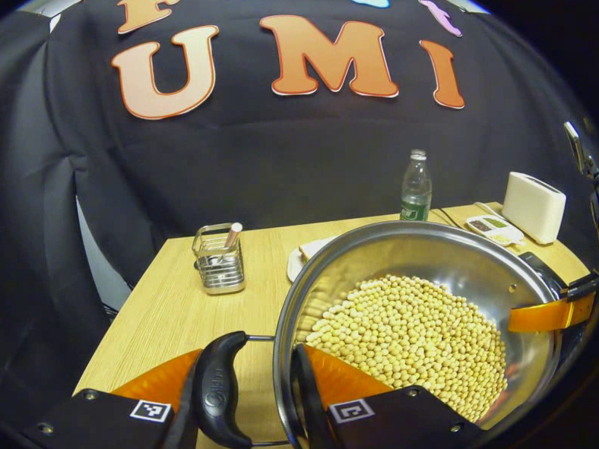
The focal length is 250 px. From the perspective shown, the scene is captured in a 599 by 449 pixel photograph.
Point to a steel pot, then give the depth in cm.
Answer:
[445,253], 22.2 cm

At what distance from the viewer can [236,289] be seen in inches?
9.80

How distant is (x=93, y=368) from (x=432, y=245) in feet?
1.168

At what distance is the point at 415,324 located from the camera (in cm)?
18.8

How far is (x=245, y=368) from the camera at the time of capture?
163 mm

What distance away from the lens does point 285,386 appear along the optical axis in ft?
0.307

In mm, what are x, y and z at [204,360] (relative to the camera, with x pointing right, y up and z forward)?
(-45, -81, 100)

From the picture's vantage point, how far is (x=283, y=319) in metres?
0.133

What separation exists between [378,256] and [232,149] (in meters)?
0.431

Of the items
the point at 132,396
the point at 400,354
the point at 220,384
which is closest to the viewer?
the point at 132,396

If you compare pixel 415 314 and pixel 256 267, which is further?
pixel 256 267

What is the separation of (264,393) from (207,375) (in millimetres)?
81

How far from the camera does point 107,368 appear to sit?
0.130m

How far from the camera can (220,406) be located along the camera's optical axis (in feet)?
0.238

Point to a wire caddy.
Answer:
[219, 260]

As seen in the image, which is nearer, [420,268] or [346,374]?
[346,374]

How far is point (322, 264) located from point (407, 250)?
0.102 metres

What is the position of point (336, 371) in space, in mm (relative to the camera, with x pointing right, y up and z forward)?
(24, -85, 103)

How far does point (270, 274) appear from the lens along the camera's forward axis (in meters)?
0.285
